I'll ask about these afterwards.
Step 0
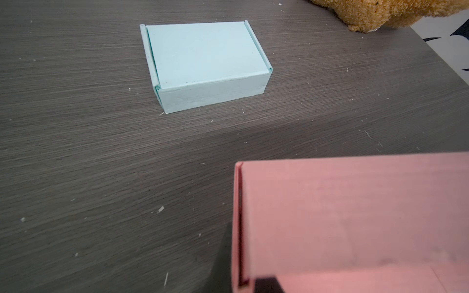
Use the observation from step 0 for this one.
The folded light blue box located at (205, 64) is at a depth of 8 in.
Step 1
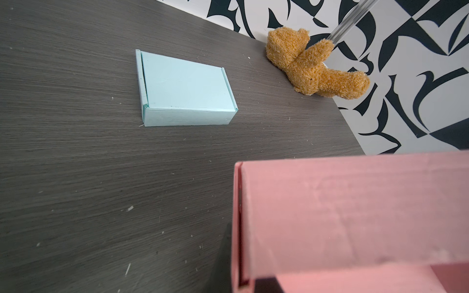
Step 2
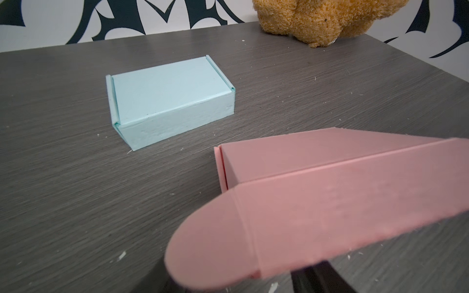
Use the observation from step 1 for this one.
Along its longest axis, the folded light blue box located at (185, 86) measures 6 in.
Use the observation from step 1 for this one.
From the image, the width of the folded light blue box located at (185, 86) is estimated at 4 in.
